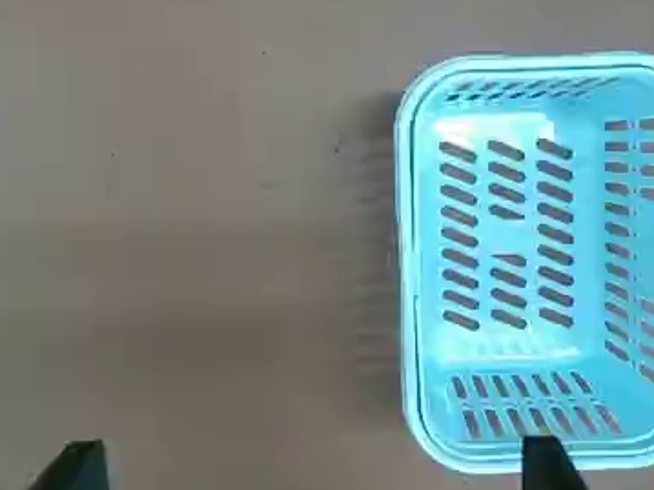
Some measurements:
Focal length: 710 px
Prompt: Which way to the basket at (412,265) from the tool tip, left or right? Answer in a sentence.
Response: To grasp the basket at (412,265), the jaws have to slide right.

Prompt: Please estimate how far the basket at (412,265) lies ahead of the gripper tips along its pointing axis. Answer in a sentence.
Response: The basket at (412,265) lies ahead of the gripper tips, along the gripper axis, by 305 mm.

